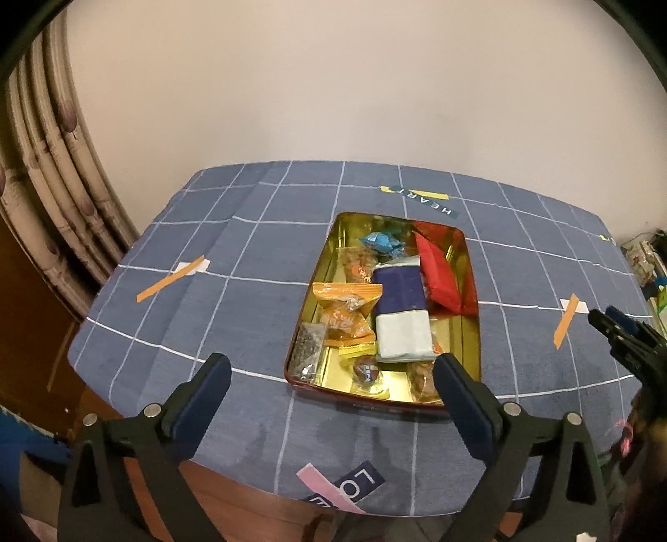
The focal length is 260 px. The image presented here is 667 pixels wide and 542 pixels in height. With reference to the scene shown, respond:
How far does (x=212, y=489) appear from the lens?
16.9 cm

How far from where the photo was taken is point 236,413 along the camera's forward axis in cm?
22.7

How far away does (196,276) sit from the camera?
340 mm

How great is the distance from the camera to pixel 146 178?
2.096ft

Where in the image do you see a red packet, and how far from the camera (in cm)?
(438, 277), 27.4 cm

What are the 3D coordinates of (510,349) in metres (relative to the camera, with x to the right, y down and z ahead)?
(0.217, 0.080, 0.251)

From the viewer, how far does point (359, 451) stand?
0.200m

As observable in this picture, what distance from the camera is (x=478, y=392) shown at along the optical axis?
7.0cm

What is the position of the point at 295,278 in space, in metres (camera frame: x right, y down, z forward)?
(-0.049, -0.007, 0.337)

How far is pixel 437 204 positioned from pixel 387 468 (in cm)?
42.8

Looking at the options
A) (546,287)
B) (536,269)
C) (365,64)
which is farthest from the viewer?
(365,64)

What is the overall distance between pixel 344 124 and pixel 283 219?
0.876 feet

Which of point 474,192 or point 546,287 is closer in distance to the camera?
point 546,287

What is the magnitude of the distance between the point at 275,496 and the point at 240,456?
53 millimetres

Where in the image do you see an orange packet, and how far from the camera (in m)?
(351, 304), 0.251 m

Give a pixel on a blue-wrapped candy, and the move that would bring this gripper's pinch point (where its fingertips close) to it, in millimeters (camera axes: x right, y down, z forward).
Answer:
(379, 242), offset (60, -87, 187)

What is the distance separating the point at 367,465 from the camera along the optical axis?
0.190 meters

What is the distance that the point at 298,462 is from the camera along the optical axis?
0.195 meters

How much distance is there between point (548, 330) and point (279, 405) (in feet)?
1.174

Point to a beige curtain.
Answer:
[50, 200]

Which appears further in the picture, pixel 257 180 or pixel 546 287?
pixel 257 180
